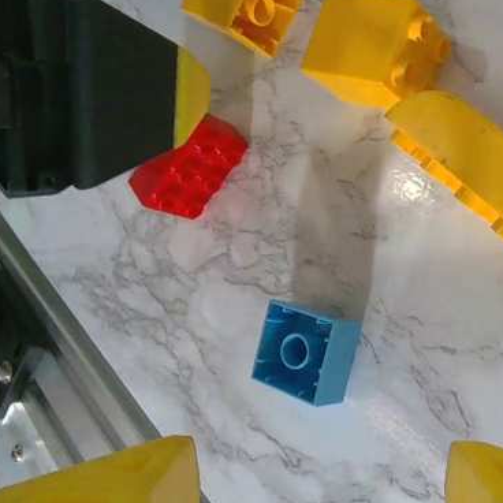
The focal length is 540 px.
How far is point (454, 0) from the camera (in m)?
0.205
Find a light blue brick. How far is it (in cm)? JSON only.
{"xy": [306, 353], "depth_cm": 20.6}
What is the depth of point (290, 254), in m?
0.232
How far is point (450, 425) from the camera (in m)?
0.184
